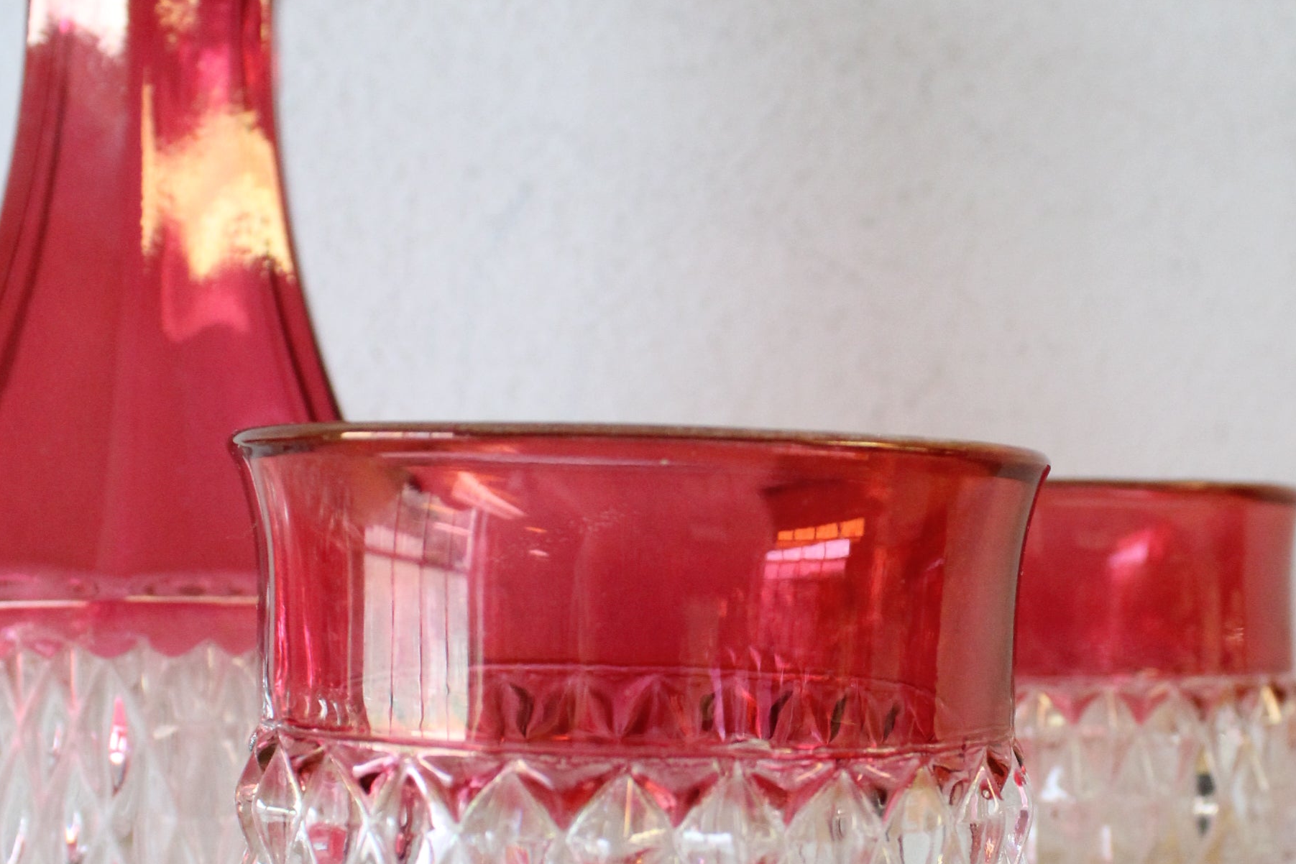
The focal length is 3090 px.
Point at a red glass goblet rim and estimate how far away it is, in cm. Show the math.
Position in the image: (633, 584)
Edges: (262, 573), (1011, 596)
Size in pixels = √((1011 − 262)² + (596 − 573)²) = 749 px
Actual size ≈ 7.0 cm
Distance = focal length × actual size ÷ size in pixels = 3090 × 7.0 ÷ 749 = 28.9 cm
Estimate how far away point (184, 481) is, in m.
0.366
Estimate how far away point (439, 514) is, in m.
0.286
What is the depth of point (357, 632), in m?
0.295
